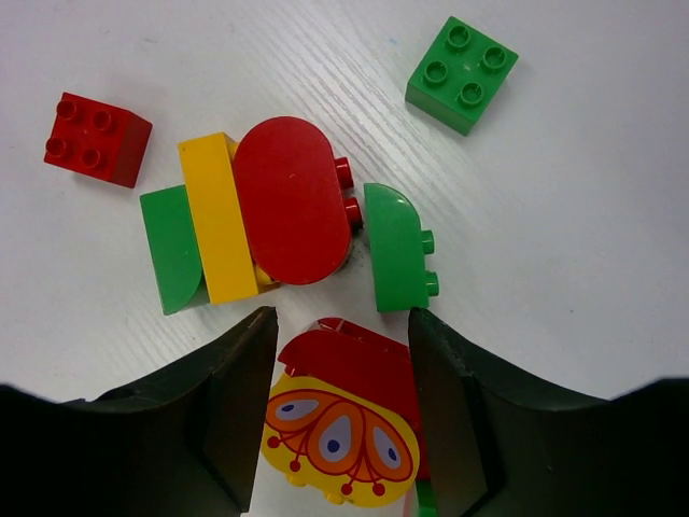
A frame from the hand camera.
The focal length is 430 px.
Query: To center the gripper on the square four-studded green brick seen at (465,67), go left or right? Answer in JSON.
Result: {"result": "right"}
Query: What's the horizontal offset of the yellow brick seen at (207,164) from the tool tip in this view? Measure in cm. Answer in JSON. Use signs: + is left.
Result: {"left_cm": 5.0}
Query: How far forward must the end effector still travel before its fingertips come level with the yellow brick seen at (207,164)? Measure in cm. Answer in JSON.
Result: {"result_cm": 4.7}
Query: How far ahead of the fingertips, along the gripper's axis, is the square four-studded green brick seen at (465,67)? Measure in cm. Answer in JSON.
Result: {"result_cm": 7.8}
